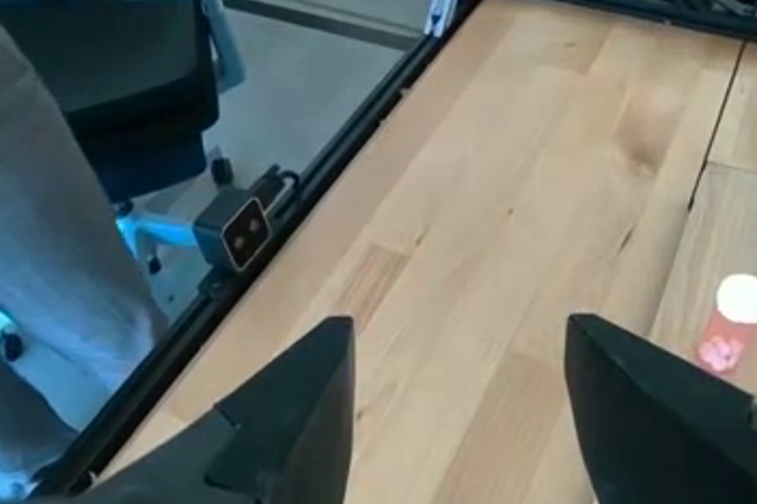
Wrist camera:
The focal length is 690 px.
Do I correct left or right to get aligned with the white cap @ 742,294?

Pretty sure it's right.

Robot, how far forward along the approach axis is the white cap @ 742,294 from your fingertips?

0.222 metres more.

